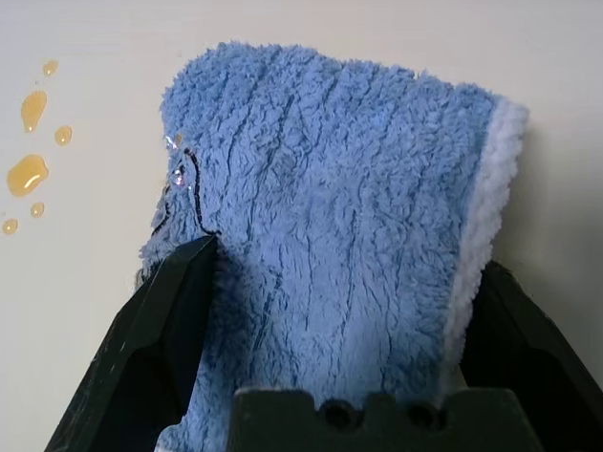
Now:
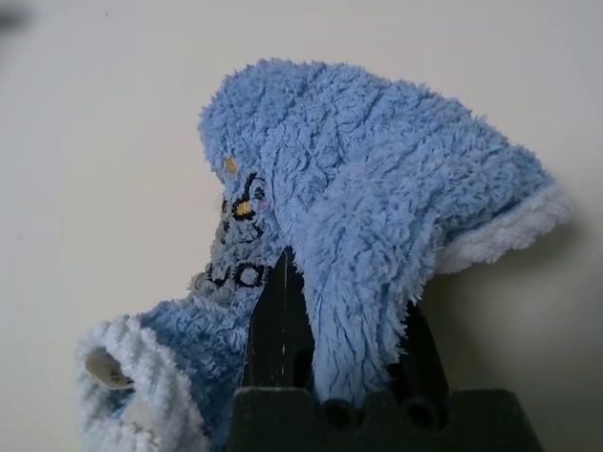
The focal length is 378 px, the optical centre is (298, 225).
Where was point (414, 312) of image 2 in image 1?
on the gripper
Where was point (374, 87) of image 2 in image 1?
moved
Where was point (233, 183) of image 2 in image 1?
moved
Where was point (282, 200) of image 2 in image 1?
moved
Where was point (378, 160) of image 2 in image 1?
moved
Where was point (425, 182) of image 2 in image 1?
moved
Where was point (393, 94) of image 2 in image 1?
moved
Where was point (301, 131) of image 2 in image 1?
moved
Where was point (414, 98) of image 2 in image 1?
moved
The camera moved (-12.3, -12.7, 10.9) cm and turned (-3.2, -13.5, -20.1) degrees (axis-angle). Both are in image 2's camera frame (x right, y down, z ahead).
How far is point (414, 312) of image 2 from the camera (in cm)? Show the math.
Match in image 1: it moves with the camera, so can't triangulate
Depth by eye ≈ 8.7 cm
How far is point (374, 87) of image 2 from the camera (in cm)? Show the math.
Match in image 1: it moved, so can't triangulate
Depth by eye ≈ 10.9 cm
